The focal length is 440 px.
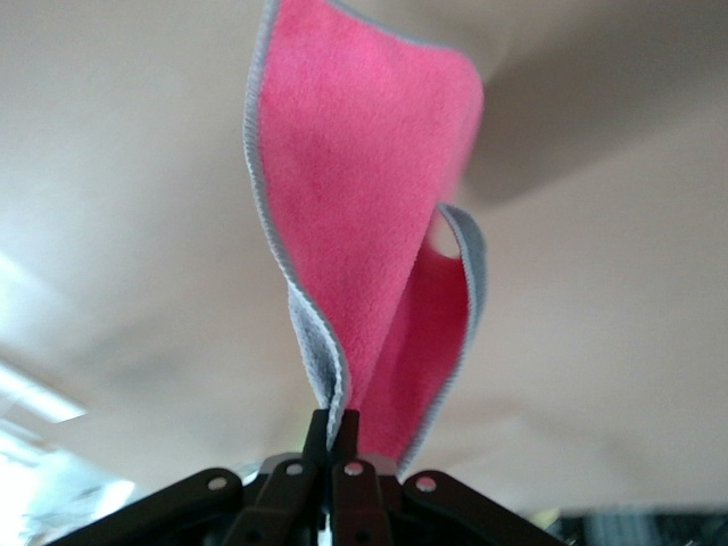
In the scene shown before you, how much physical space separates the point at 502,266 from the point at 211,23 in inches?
12.66

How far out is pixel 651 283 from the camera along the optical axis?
0.402m

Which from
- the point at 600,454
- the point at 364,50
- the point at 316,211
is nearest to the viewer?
the point at 316,211

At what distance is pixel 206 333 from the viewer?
2.063 ft

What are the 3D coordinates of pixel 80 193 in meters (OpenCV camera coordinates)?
(-0.321, -0.090, 0.488)

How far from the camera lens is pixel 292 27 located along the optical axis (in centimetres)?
19.4

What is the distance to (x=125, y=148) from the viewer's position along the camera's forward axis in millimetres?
428

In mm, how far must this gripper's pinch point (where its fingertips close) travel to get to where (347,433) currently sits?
26

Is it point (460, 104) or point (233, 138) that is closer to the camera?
point (460, 104)

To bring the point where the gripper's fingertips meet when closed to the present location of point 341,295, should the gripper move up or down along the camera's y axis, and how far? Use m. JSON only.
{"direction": "up", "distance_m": 0.052}

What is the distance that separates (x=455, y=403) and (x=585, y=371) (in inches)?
7.08

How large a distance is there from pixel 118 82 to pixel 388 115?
30.7cm

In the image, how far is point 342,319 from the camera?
0.158m

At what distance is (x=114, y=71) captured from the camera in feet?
1.222

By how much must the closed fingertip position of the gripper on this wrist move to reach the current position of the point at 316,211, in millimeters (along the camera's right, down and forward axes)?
(-9, -85, 8)

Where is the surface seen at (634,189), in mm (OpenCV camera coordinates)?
(210, -67, 344)

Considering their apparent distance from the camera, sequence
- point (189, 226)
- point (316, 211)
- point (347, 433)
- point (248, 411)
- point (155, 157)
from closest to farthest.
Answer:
1. point (347, 433)
2. point (316, 211)
3. point (155, 157)
4. point (189, 226)
5. point (248, 411)

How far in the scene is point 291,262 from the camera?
0.160 metres

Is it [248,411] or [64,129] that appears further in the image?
[248,411]

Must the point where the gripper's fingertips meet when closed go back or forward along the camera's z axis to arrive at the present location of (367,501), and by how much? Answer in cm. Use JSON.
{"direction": "back", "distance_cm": 6.3}

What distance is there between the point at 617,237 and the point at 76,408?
108.4 centimetres

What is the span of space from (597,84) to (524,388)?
37.7 cm

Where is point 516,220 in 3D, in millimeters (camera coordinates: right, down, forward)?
(132, -48, 386)

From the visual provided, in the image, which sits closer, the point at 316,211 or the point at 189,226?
the point at 316,211

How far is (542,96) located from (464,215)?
0.110 meters

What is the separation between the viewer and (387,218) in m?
0.177

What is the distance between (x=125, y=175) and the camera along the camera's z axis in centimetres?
45.3
